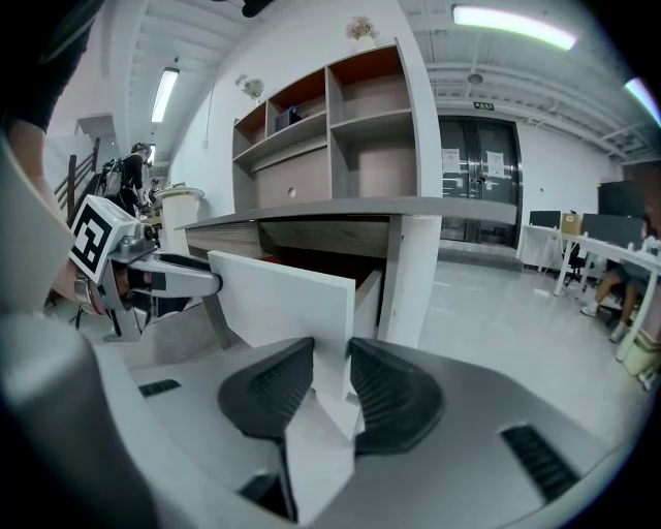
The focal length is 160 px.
Input: Please report the distance between the lens and the spot at x=237, y=294.
[1] 13.3 centimeters
[2] 23.2 centimeters
Output: [1] 13.3 centimeters
Input: From this vantage point, how far off is the spot at x=365, y=139?
[1] 13.4 centimeters
[2] 26.1 centimeters
Output: [2] 26.1 centimeters
Input: Need depth of the spot at x=333, y=179 from the camera.
[1] 18.3 centimeters
[2] 44.9 centimeters
[3] 28.6 centimeters
[4] 70.4 centimeters
Output: [3] 28.6 centimeters
